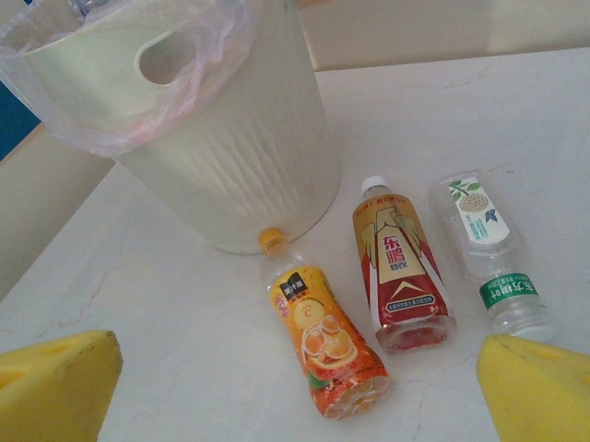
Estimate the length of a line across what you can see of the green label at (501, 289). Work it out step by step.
Actual size ≈ 3.8 cm
Edge pixels: (482, 295), (531, 282)
Size in the image = √((531 - 482)² + (295 - 282)²) = 51 px
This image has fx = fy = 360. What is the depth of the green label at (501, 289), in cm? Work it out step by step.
Depth = focal length × actual size / size in the image = 360 × 3.8 / 51 = 26.8 cm
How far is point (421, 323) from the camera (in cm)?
28.0
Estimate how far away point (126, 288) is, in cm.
50.6
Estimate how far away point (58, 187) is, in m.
0.704
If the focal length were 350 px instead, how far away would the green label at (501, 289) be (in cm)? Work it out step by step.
Depth = focal length × actual size / size in the image = 350 × 3.8 / 51 = 26.1 cm
